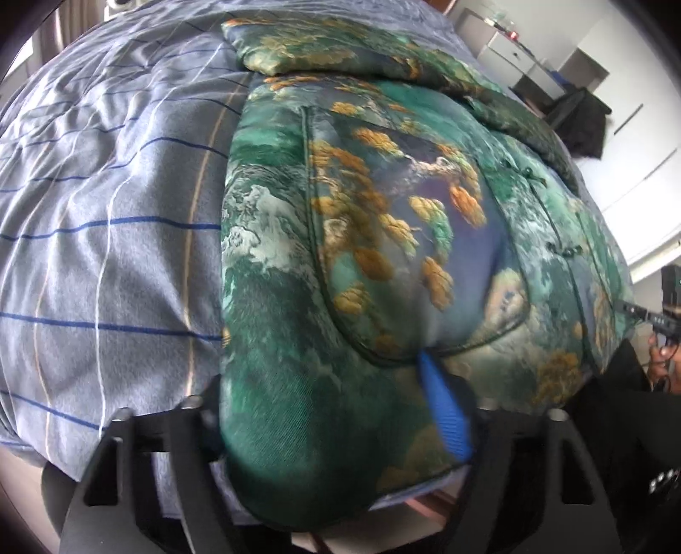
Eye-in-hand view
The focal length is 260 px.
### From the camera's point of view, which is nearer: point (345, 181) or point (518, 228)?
Point (345, 181)

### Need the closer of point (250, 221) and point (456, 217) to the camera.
Point (250, 221)

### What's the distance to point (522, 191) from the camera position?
Approx. 16.8 cm

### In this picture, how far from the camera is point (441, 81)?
Approx. 21.1 cm

